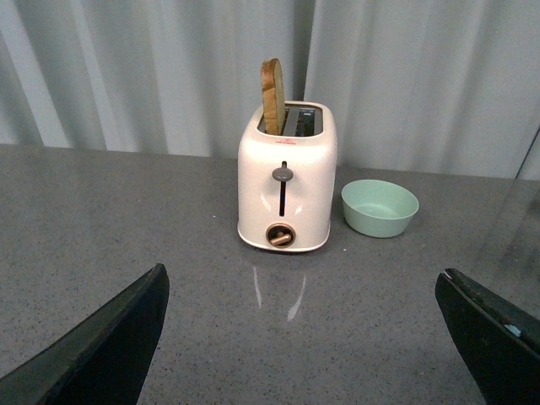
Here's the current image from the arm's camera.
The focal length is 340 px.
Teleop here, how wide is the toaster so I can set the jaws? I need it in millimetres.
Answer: 121 millimeters
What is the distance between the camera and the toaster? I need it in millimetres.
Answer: 386 millimeters
